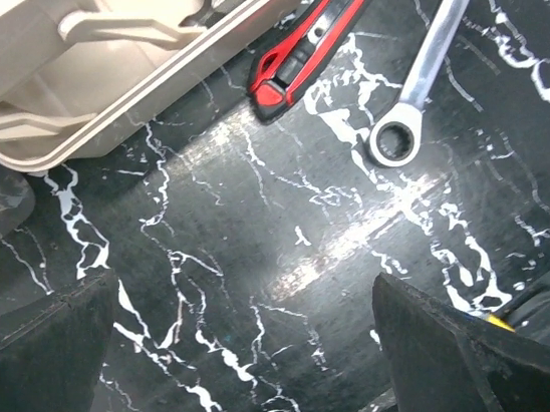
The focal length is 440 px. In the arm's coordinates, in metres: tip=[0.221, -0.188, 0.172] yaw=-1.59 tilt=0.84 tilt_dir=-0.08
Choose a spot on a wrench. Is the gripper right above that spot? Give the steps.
Wrench: at (397, 126)
Spot straight below the gripper: (230, 243)
Gap right in the picture ~ 0.120 m
Gap up in the picture ~ 0.084 m
Picture right, in the arm's axes = (cos(yaw), sin(yaw)) = (cos(-1.59), sin(-1.59)) = (-0.019, -1.000)
Picture up, in the arm's axes = (-sin(yaw), cos(yaw)) = (1.000, -0.019)
Move = gap right * picture right + gap up * picture up = 0.120 * (-0.019, -1.000) + 0.084 * (1.000, -0.019) = (0.082, -0.122) m
Target = tip + move = (0.221, -0.188) + (0.082, -0.122) = (0.303, -0.310) m
Length of the move = sqrt(0.082**2 + (-0.122)**2) = 0.147 m
Lined up (within 0.02 m)? 0.147 >= 0.02, so no
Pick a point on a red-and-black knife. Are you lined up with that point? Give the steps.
Red-and-black knife: at (288, 68)
Spot straight below the gripper: (230, 243)
Gap right in the picture ~ 0.038 m
Gap up in the picture ~ 0.117 m
Picture right, in the arm's axes = (cos(yaw), sin(yaw)) = (cos(-1.59), sin(-1.59)) = (-0.019, -1.000)
Picture up, in the arm's axes = (-sin(yaw), cos(yaw)) = (1.000, -0.019)
Move = gap right * picture right + gap up * picture up = 0.038 * (-0.019, -1.000) + 0.117 * (1.000, -0.019) = (0.116, -0.040) m
Target = tip + move = (0.221, -0.188) + (0.116, -0.040) = (0.337, -0.228) m
Length of the move = sqrt(0.116**2 + (-0.040)**2) = 0.123 m
Lined up (within 0.02 m)? 0.123 >= 0.02, so no
